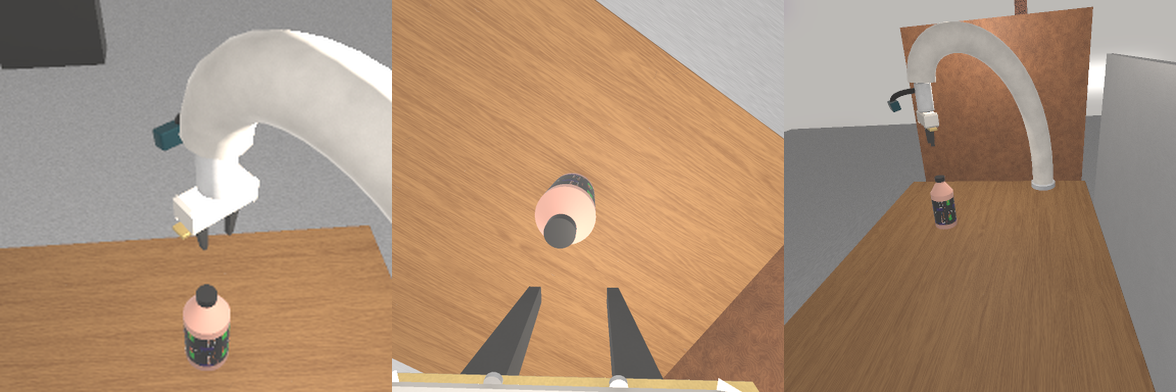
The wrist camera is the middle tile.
### Estimate the camera's range to pixel (484, 28). Answer in centimetres. Answer in JSON.
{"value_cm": 32.3}

### How far back from the lens is the bottle @ (567, 211)? Answer in centimetres. Answer in JSON.
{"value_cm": 23.4}

### please estimate depth for pixel (542, 16)
Answer in centimetres. Answer in JSON.
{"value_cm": 31.8}

### distance camera pixel (780, 80)
Answer in centimetres. Answer in JSON.
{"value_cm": 91.8}

